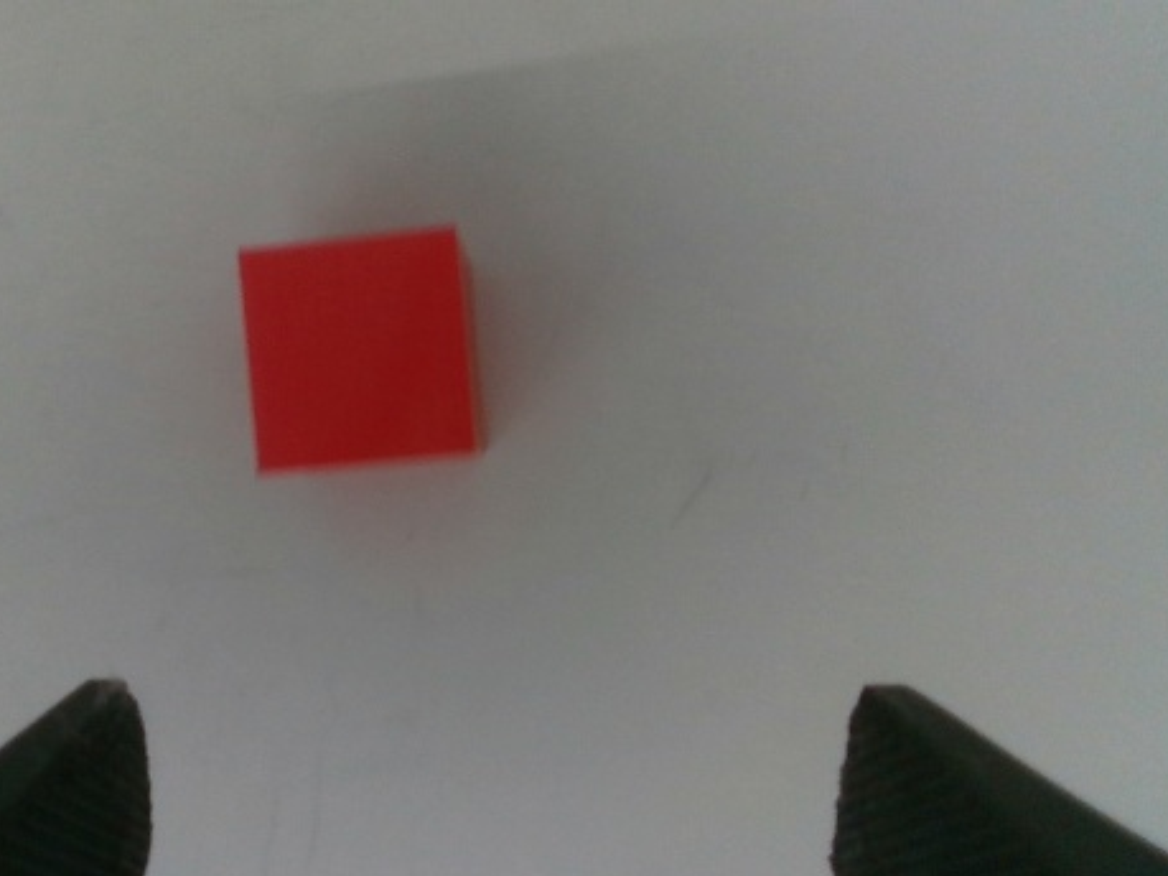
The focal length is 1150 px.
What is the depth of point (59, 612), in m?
0.31
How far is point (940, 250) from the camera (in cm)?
28.7
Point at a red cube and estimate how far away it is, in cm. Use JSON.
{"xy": [357, 350], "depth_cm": 23.7}
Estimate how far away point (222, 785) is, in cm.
30.7
